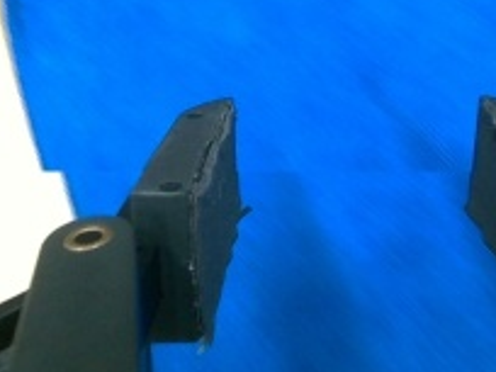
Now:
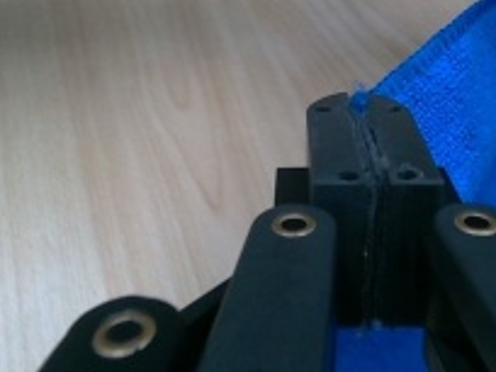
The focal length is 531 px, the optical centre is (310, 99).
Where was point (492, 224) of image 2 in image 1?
on the gripper
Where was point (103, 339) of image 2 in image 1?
on the gripper
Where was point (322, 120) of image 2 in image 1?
on the gripper
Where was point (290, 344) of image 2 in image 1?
on the gripper
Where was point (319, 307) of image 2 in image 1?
on the gripper
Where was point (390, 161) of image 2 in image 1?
on the gripper
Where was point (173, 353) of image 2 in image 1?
on the gripper
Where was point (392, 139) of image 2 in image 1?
on the gripper
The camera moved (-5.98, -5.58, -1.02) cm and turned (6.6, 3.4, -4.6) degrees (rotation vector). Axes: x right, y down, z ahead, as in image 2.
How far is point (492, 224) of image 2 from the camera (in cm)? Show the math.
In image 1: it moves with the camera, so can't triangulate
Depth by eye ≈ 7.0 cm
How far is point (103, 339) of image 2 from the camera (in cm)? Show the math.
In image 1: it moves with the camera, so can't triangulate
Depth by eye ≈ 5.4 cm
